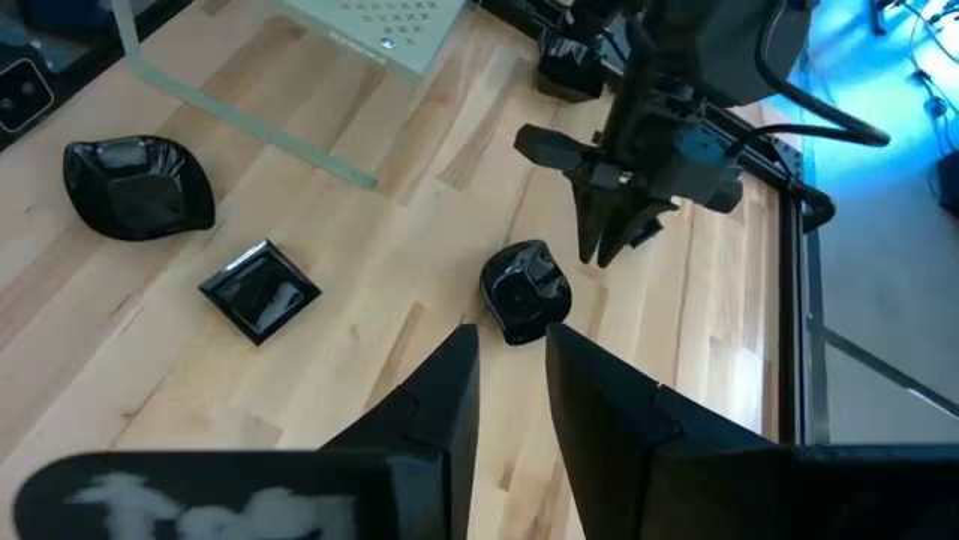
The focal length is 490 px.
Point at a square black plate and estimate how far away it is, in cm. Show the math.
Location: (261, 290)
Edge pixels: (231, 319), (289, 261)
Apparent size = sqrt((289 - 231)^2 + (319 - 261)^2) = 82 px
Real size ≈ 6.0 cm
Distance from the camera = focal length * real size / apparent size = 490 * 6.0 / 82 = 35.9 cm
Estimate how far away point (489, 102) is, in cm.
55.6
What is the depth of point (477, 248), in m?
0.47
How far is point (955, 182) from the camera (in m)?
2.83
